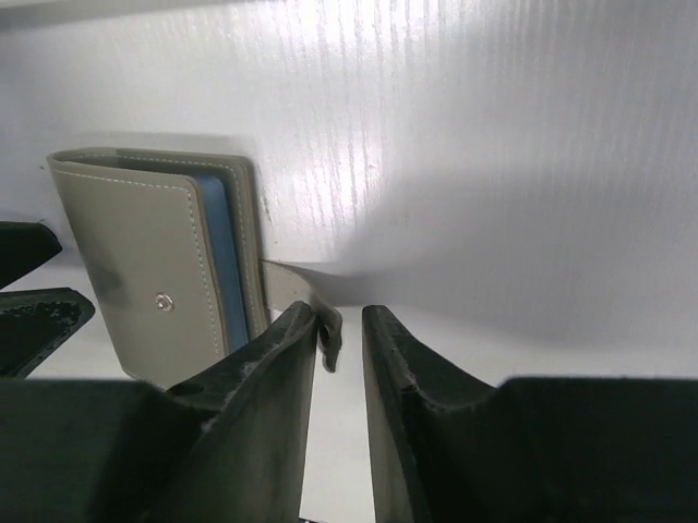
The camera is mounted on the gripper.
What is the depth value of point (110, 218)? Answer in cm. 16.1 cm from the camera.
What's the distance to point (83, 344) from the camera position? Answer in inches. That's 9.3 in.
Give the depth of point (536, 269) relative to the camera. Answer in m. About 0.140 m.
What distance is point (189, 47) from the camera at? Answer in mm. It's about 142 mm away.
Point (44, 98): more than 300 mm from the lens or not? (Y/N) N.
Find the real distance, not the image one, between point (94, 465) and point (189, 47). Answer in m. 0.145 m
